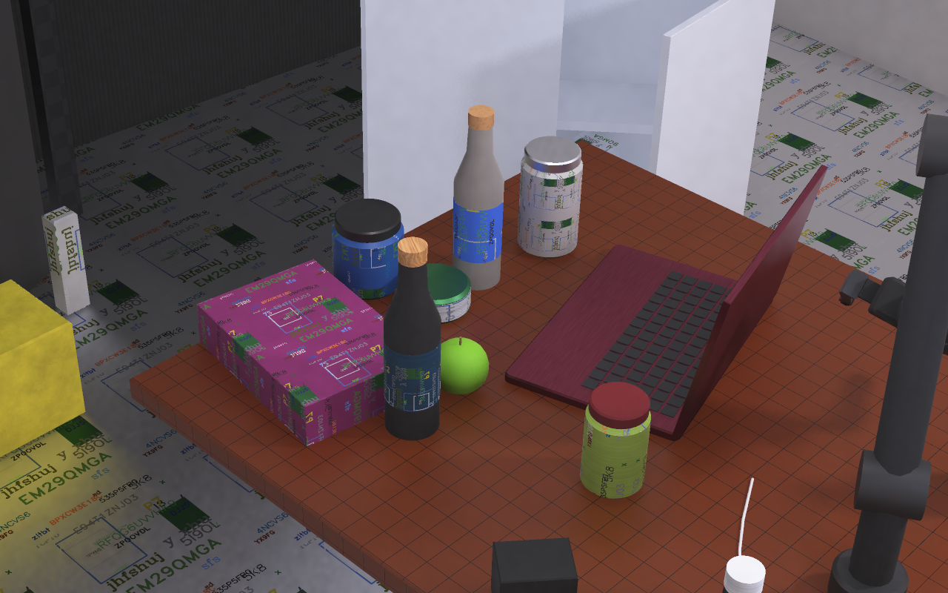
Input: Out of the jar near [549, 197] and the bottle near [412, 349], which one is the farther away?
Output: the jar
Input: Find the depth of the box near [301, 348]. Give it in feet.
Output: ~6 feet
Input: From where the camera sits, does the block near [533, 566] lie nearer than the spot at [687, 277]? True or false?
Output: true
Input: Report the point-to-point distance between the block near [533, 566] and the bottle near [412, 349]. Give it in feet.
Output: ~1 foot
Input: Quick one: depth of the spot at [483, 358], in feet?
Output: ~6 feet
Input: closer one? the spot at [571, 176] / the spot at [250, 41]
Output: the spot at [571, 176]
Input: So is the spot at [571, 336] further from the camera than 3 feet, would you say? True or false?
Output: true
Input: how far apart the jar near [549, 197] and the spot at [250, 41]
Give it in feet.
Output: ~7 feet
